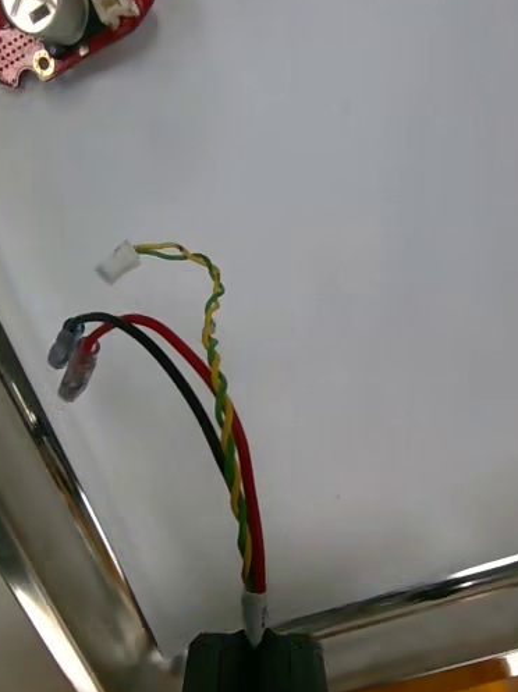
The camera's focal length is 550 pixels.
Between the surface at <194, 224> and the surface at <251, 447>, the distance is 7.8 cm.
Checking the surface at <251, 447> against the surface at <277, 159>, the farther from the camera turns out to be the surface at <251, 447>.
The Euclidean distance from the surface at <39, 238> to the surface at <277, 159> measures 7.7 cm.
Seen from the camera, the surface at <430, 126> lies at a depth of 16.3 cm.
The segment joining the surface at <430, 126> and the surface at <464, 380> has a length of 8.1 cm.
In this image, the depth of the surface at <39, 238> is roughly 17.2 cm.
